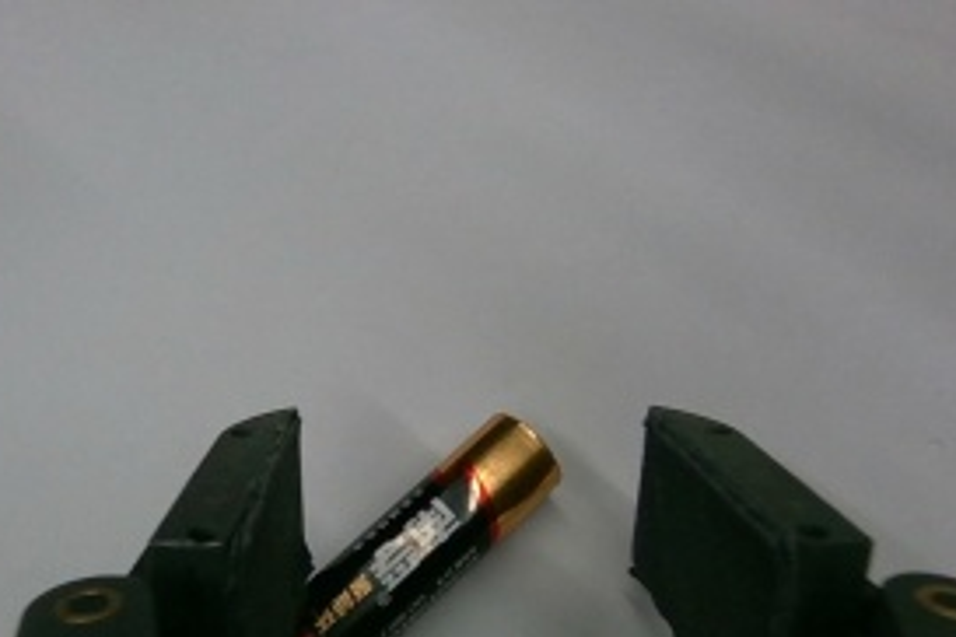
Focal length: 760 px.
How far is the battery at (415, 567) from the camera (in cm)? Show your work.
Physical size ≈ 1.3 cm
Edges: (376, 525), (440, 594)
Apparent size = sqrt((440 - 376)^2 + (594 - 525)^2) = 94 px
Depth = focal length * physical size / apparent size = 760 * 1.3 / 94 = 10.5 cm
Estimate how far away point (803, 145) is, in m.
0.147
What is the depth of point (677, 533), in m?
0.086
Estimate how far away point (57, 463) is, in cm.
12.9
